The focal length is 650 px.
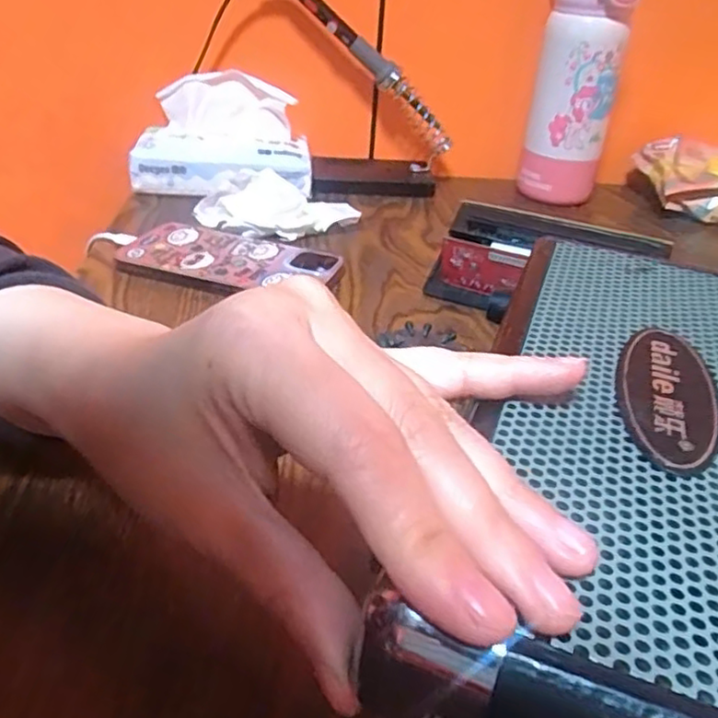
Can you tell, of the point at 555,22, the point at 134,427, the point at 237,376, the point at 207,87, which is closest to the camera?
the point at 237,376

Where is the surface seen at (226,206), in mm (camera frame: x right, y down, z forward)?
(-103, -119, 503)

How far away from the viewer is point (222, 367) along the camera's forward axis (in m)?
0.131

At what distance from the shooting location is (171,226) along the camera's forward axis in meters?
0.478

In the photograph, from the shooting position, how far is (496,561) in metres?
0.118

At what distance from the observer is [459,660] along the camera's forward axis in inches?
4.64

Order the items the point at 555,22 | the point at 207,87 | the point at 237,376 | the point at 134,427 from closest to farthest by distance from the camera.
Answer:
the point at 237,376 < the point at 134,427 < the point at 555,22 < the point at 207,87

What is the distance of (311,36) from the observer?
580mm

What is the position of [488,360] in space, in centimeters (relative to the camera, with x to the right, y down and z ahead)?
(3.5, 0.0, 17.4)

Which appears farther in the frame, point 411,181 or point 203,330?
point 411,181

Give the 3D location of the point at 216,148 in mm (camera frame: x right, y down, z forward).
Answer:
(-126, -187, 571)

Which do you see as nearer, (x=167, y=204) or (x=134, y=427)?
(x=134, y=427)

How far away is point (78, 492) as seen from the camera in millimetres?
275

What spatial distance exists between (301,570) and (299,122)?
59.7 cm

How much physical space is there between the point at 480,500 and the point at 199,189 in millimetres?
493

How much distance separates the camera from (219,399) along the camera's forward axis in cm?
13.4

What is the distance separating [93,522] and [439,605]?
0.196 metres

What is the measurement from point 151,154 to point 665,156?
460 millimetres

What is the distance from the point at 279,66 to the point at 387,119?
0.388 feet

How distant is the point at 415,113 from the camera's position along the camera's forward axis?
0.590 m

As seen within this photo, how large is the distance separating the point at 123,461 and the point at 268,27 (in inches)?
21.56

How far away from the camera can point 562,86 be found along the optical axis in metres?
0.530

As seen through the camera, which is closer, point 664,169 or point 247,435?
point 247,435
